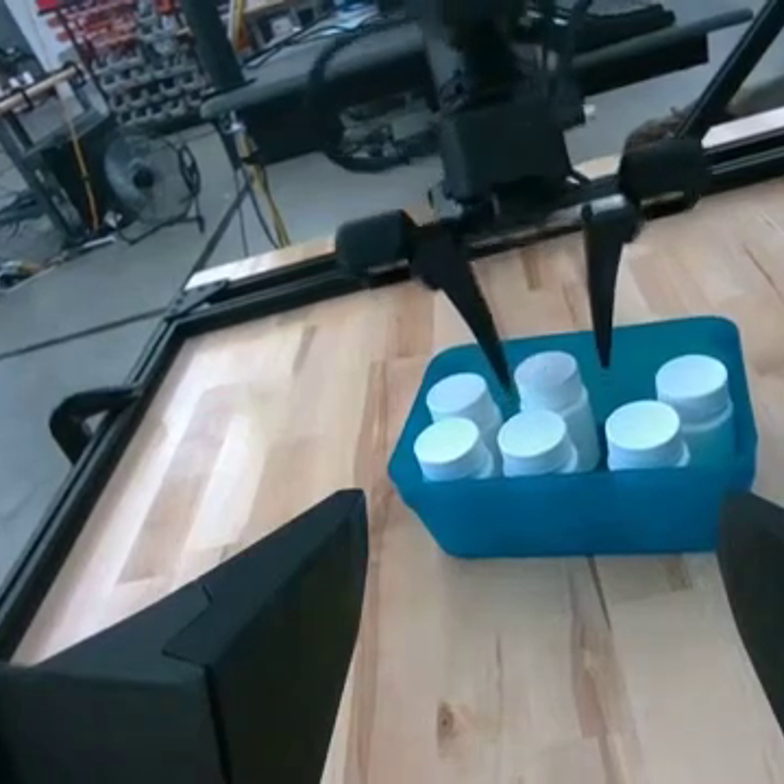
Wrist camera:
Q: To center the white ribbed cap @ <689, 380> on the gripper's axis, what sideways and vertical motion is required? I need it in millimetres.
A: The gripper should go 94 millimetres right and 56 millimetres down.
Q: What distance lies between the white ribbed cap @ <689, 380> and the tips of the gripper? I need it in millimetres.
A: 265 millimetres, roughly.
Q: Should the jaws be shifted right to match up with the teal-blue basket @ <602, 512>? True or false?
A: true
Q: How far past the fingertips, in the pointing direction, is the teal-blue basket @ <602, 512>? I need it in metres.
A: Roughly 0.211 metres.
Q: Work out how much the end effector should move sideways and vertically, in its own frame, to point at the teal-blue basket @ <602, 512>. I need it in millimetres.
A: You'd move 49 millimetres right and 115 millimetres down.
